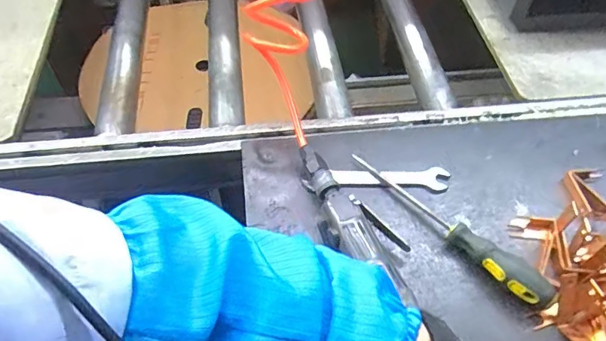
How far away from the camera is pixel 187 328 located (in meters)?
0.216

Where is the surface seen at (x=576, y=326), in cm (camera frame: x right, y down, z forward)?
(25.1, 14.3, 41.9)

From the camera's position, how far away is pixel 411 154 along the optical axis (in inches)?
21.46

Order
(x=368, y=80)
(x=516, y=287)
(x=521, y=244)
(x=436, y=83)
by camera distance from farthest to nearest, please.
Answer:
(x=368, y=80) → (x=436, y=83) → (x=521, y=244) → (x=516, y=287)

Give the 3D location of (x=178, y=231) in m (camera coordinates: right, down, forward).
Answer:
(-0.068, 0.033, 0.250)

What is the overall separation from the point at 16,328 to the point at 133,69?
517mm

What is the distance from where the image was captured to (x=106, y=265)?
8.22 inches

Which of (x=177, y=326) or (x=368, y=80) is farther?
(x=368, y=80)

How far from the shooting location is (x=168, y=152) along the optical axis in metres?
0.549

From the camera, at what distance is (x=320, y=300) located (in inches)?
9.69

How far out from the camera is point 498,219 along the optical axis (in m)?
0.492

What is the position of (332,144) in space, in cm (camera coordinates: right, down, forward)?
(3.4, -3.1, 53.6)

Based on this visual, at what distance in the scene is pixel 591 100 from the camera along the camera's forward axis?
0.612m

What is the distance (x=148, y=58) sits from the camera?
0.857 m

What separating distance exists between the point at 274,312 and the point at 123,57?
1.816ft

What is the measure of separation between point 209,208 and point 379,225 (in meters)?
0.241

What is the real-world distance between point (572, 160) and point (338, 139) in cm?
27.4

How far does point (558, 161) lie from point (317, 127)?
287 millimetres

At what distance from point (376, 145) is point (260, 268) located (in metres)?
0.337

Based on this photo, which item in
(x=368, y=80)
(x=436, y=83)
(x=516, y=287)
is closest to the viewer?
(x=516, y=287)

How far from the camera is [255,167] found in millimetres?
522

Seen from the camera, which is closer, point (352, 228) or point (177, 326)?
point (177, 326)
